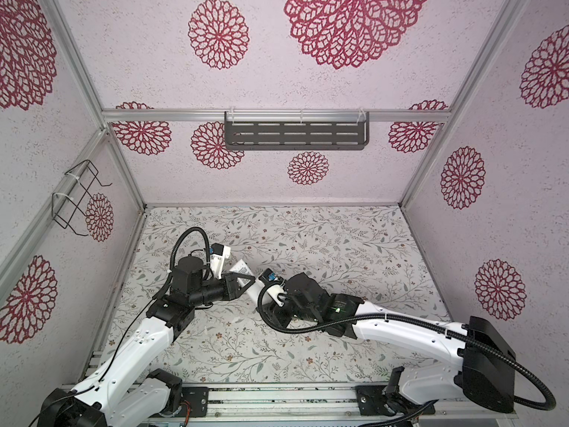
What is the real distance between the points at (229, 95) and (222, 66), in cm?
8.7
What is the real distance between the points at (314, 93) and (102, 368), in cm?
92.5
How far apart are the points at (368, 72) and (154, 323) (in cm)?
92.1
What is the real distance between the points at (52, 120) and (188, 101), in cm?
38.9
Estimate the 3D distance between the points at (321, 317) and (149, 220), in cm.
88.6
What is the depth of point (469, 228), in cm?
90.1
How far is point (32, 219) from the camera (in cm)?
68.2
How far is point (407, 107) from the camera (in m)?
0.951
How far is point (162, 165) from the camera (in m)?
1.120
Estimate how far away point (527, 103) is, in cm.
70.6
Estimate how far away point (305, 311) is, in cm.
62.8
